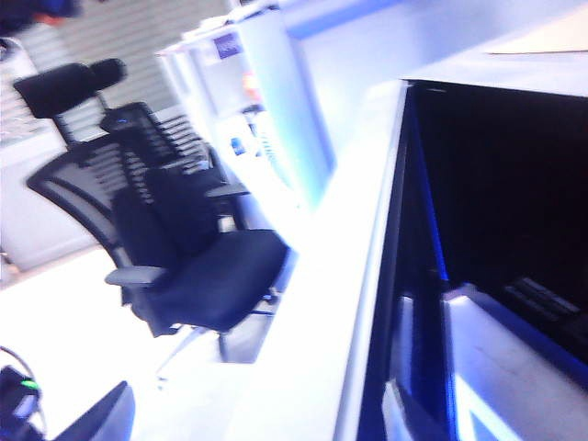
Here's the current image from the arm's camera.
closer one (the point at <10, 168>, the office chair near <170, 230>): The office chair near <170, 230>
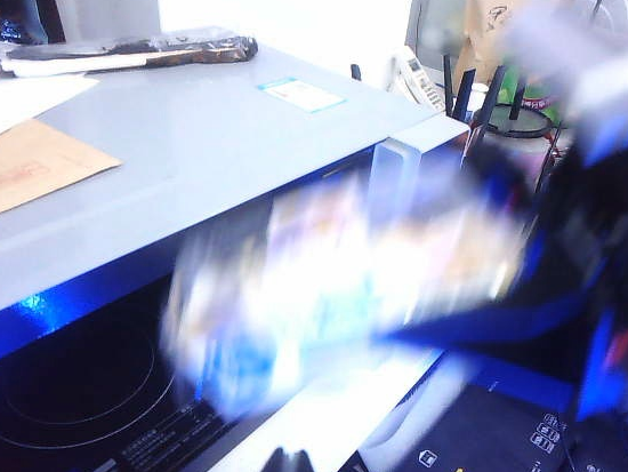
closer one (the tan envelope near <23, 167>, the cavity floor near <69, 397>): The tan envelope
